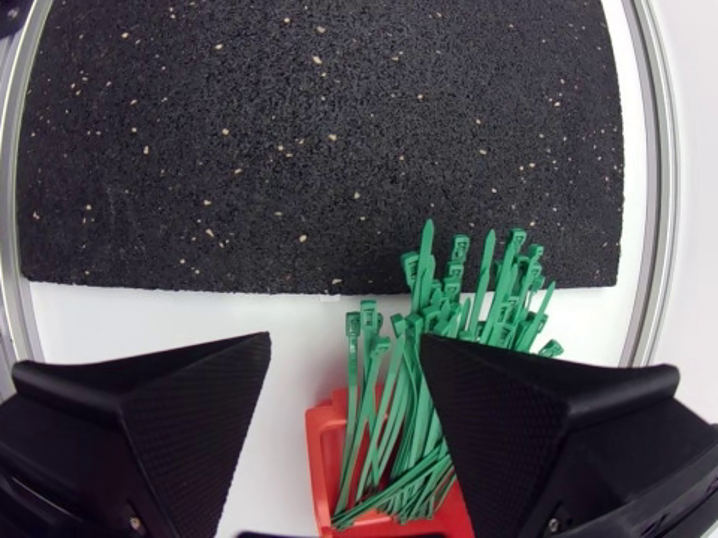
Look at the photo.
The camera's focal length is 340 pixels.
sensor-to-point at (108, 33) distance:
0.162 meters
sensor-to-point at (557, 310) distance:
0.302 meters
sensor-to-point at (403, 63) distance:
0.215 meters
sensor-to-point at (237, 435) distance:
0.089 meters
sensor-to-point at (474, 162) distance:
0.241 meters
